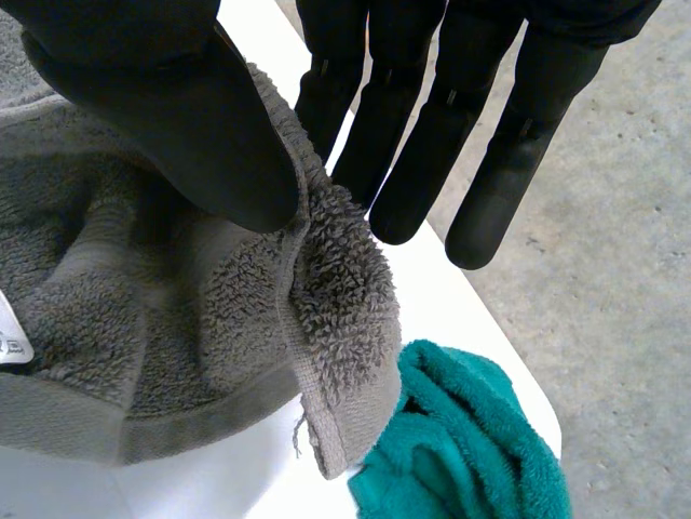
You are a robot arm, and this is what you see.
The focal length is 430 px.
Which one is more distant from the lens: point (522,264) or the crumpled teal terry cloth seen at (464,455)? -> Point (522,264)
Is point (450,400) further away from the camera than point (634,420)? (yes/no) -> No
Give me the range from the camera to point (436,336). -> About 44.7cm
